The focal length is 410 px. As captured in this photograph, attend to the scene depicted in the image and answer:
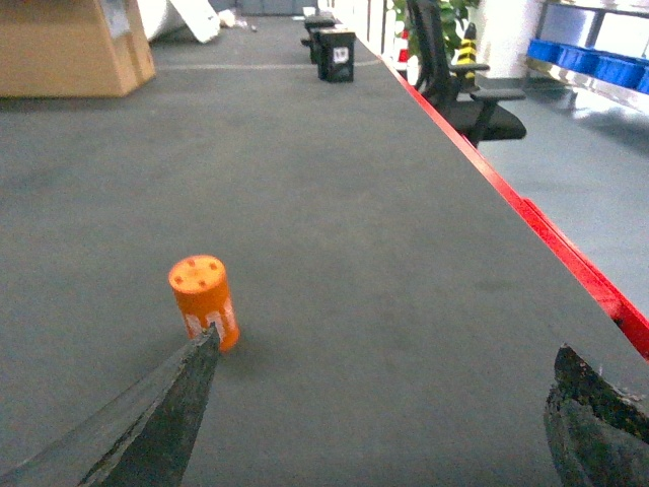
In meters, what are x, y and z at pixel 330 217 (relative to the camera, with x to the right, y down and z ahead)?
(-0.004, -0.049, 0.567)

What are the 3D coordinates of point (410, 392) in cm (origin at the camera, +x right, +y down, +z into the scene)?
(6.4, 11.6, 33.9)

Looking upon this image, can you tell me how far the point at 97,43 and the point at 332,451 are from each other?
109.7 cm

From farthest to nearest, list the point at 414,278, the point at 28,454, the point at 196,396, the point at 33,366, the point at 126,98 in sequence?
the point at 126,98 → the point at 414,278 → the point at 33,366 → the point at 28,454 → the point at 196,396

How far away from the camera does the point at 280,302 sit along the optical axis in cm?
42.2

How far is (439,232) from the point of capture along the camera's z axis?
537mm

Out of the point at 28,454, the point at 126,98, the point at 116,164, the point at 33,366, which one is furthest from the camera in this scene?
the point at 126,98

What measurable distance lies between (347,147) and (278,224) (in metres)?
0.305

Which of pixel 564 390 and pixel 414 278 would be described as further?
pixel 414 278

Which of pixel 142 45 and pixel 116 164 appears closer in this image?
pixel 116 164

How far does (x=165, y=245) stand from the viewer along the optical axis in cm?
50.7

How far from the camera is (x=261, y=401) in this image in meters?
0.330

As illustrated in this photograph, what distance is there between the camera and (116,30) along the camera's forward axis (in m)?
1.012

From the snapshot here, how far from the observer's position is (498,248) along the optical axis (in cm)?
50.6

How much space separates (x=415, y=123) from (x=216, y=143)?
1.415 ft

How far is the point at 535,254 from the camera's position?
19.50 inches

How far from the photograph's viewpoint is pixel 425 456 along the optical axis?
0.301 m

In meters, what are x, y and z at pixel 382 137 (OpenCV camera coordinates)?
(0.102, -0.236, 0.834)

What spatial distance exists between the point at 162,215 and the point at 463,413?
0.457 m

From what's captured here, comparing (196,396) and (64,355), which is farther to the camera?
(64,355)

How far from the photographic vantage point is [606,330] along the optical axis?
0.395 meters

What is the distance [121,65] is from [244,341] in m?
0.976

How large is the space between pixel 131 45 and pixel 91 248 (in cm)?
84.8
